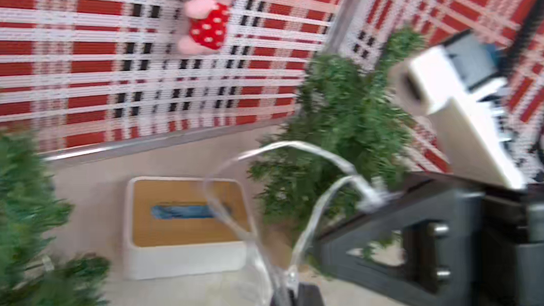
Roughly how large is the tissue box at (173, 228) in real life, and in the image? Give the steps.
Real span: about 14.2 cm
Opposite edges: (122, 228), (228, 228)
Span in the image = 228 - 122 = 106 px
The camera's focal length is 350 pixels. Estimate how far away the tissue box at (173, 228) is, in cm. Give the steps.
Distance from the camera = focal length * real span / span in the image = 350 * 14.2 / 106 = 46.9 cm
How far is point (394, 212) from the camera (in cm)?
18.4
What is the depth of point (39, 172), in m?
0.216
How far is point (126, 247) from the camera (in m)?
0.441
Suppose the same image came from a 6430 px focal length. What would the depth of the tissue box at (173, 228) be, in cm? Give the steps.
Distance from the camera = focal length * real span / span in the image = 6430 * 14.2 / 106 = 861.4 cm
